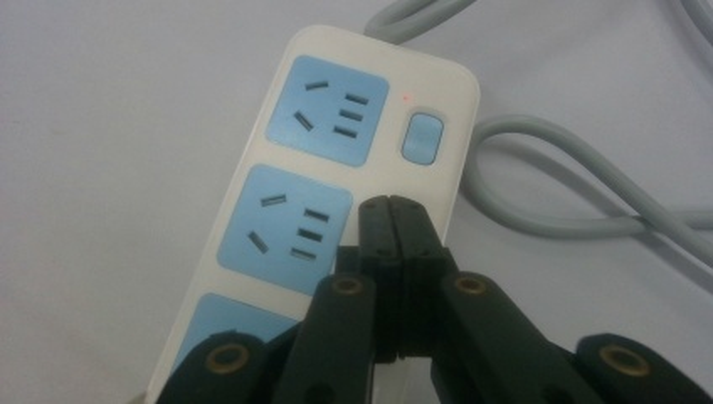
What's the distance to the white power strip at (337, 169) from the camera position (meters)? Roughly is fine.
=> 0.12 meters.
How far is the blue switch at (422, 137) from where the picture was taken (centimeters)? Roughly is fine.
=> 12 centimeters.
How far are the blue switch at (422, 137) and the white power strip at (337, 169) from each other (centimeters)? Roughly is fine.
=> 3 centimeters.
